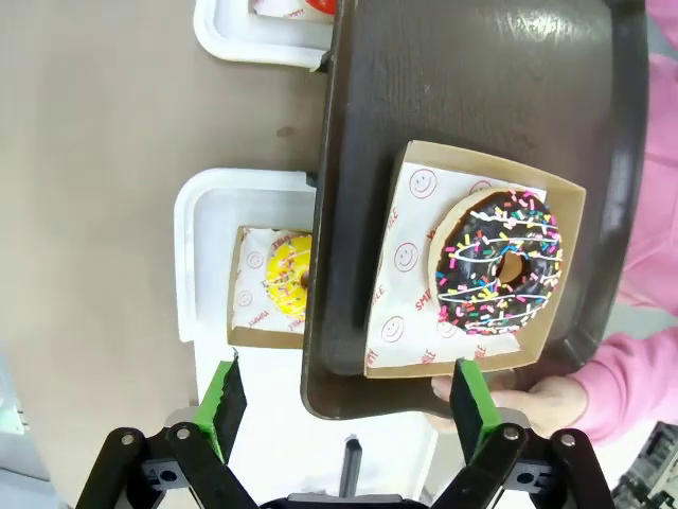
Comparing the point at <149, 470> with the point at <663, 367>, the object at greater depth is the point at <663, 367>.
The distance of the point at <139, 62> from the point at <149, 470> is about 36.9 cm.
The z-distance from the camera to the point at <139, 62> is 30.6 cm.
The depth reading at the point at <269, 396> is 45.4 cm.
